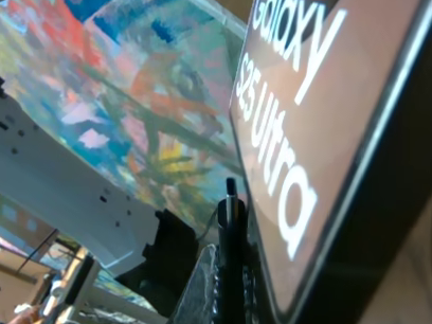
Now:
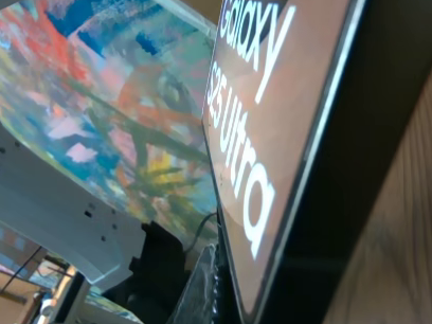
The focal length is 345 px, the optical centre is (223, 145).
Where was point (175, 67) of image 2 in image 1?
[189, 55]
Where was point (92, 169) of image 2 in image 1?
[104, 155]
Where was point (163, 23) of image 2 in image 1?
[179, 11]
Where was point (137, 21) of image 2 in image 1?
[153, 8]
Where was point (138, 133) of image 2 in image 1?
[150, 121]
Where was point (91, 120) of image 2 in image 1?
[104, 106]
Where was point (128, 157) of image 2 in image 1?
[140, 144]
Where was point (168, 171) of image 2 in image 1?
[179, 159]
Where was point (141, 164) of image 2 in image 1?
[152, 152]
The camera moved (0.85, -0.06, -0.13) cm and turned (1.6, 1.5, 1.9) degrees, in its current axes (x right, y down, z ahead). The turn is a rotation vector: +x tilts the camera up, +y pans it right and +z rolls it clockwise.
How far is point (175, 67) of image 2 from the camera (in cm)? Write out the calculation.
Same point in image 1: (189, 55)
Lens distortion: small
Corrected for the turn = (189, 55) rotated by (-1.6, -1.5, -1.9) degrees = (177, 66)
Parallax in x = 177 - 175 = 2 px, too small to triangulate
Estimated depth ~ 90.5 cm
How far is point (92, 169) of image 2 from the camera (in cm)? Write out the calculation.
Same point in image 1: (104, 155)
Lens distortion: small
Corrected for the turn = (104, 155) rotated by (-1.6, -1.5, -1.9) degrees = (94, 169)
Parallax in x = 94 - 92 = 2 px, too small to triangulate
Estimated depth ~ 134.8 cm
